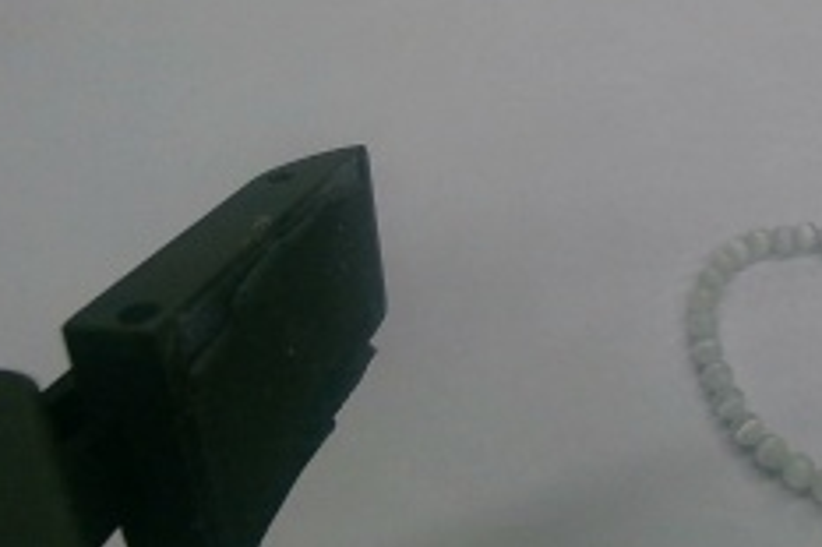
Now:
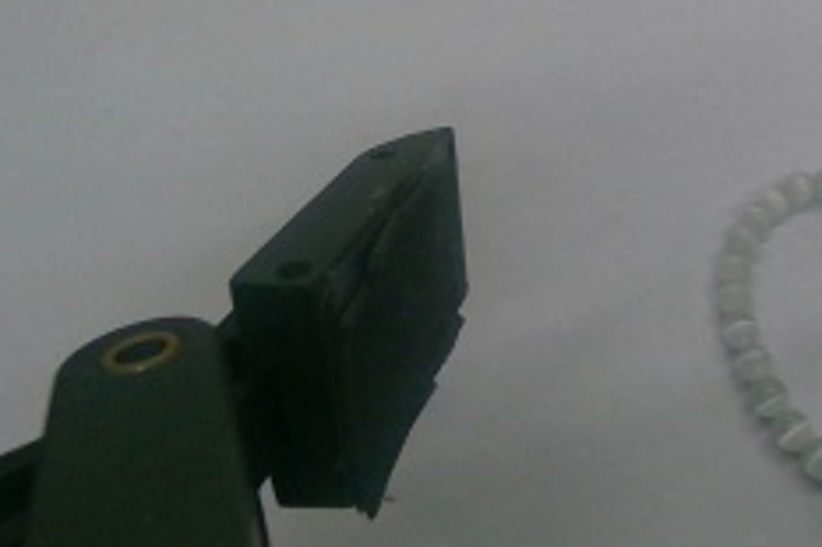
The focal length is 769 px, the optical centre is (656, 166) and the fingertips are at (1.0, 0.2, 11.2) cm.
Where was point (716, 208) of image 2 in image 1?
[689, 254]
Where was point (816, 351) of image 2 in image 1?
[770, 368]
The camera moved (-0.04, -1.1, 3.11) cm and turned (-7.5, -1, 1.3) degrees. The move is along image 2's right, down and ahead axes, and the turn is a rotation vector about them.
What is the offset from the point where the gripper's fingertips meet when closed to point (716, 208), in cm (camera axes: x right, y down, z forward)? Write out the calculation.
Same point in image 1: (689, 254)
Lens distortion: small
With the camera's turn undone = (689, 254) rotated by (7.5, 1, -1.3) degrees = (703, 152)
Disparity in y = 152 - 208 = -56 px
Pixels from centre = 152 - 166 = -14 px
Depth = (focal length · move down - pixels from centre · move ahead) / disparity = (769 · (-1.1) - (-14) · 3.11) / (-56) = (-845.9 - (-43.54)) / (-56) = -802.36 / (-56) = 14.3 cm
Right of the camera = (x - centre x) · depth / focal length = (716 - 656) · 14.3 / 769 = 1.1 cm
Down from the camera = (y - centre y) · depth / focal length = (208 - 166) · 14.3 / 769 = 0.8 cm
From the fingertips = (right, down, depth) - fingertips = (1.1, 0.8, 14.3) - (1.0, 0.2, 11.2) = (0.1, 0.6, 3.1) cm
If I closed now, would that point be between the fingertips? no
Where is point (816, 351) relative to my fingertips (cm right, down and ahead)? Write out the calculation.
Same point in image 1: (770, 368)
Lens distortion: small
With the camera's turn undone = (770, 368) rotated by (7.5, 1, -1.3) degrees = (784, 261)
Disparity in y = 261 - 351 = -90 px
Pixels from centre = 261 - 166 = 95 px
Depth = (focal length · move down - pixels from centre · move ahead) / disparity = (769 · (-1.1) - 95 · 3.11) / (-90) = (-845.9 - 295.45) / (-90) = -1141.35 / (-90) = 12.7 cm
Right of the camera = (x - centre x) · depth / focal length = (816 - 656) · 12.7 / 769 = 2.6 cm
Down from the camera = (y - centre y) · depth / focal length = (351 - 166) · 12.7 / 769 = 3.1 cm
From the fingertips = (right, down, depth) - fingertips = (2.6, 3.1, 12.7) - (1.0, 0.2, 11.2) = (1.6, 2.9, 1.5) cm
If I closed now, would that point be between the fingertips? no
